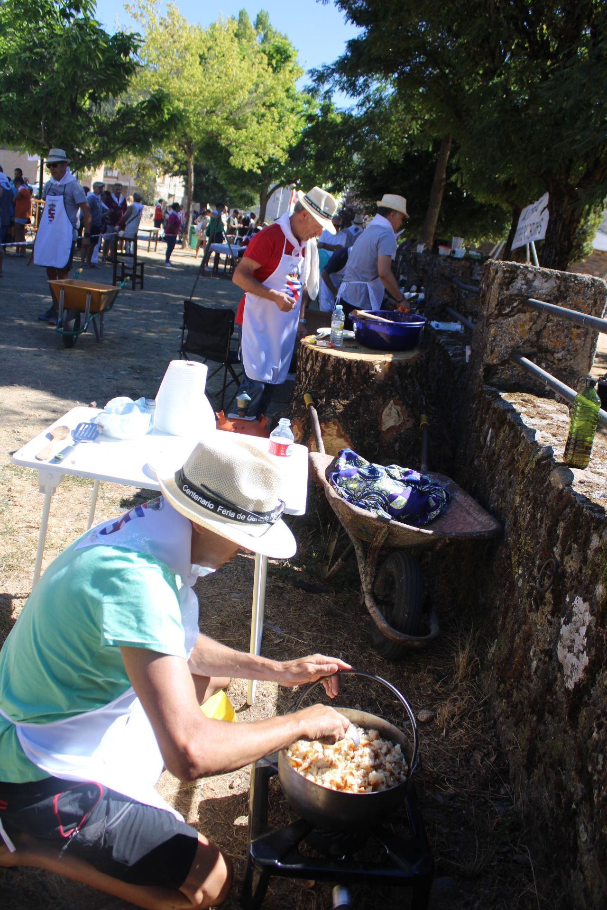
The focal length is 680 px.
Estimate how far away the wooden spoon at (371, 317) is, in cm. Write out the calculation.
Opposite edges: (353, 311), (395, 322)
True span across the view ≈ 33.0 cm
Span in the image = sqrt((395 - 353)^2 + (322 - 311)^2) = 43 px
Depth = focal length * true span / span in the image = 680 * 33.0 / 43 = 521.9 cm
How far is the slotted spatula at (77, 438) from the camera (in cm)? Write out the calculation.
Opposite edges: (53, 457), (99, 429)
True span across the view ≈ 24.3 cm
Span in the image = sqrt((99 - 53)^2 + (457 - 429)^2) = 54 px
Depth = focal length * true span / span in the image = 680 * 24.3 / 54 = 306.0 cm
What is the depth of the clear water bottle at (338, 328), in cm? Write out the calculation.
Opposite edges: (338, 304), (335, 347)
True span across the view ≈ 32.6 cm
Span in the image = sqrt((338 - 335)^2 + (347 - 304)^2) = 43 px
Depth = focal length * true span / span in the image = 680 * 32.6 / 43 = 515.5 cm
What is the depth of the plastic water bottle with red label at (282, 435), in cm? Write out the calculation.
Opposite edges: (284, 418), (278, 456)
True span across the view ≈ 18.5 cm
Span in the image = sqrt((284 - 278)^2 + (456 - 418)^2) = 38 px
Depth = focal length * true span / span in the image = 680 * 18.5 / 38 = 331.1 cm
